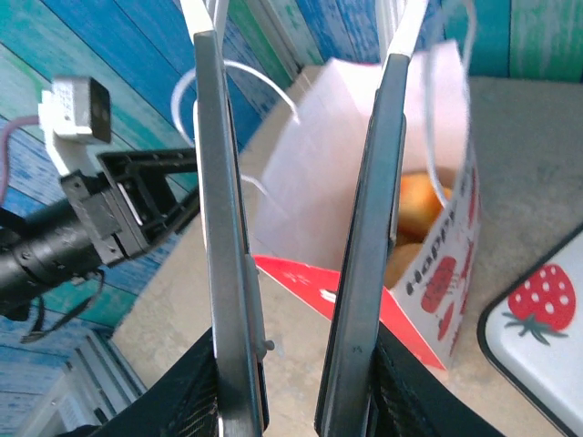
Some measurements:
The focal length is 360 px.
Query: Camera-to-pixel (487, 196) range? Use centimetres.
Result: Somewhere near 47.0 cm.
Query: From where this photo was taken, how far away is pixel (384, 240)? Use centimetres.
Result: It's 8.7 cm away.
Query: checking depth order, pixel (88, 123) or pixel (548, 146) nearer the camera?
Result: Pixel (88, 123) is nearer.
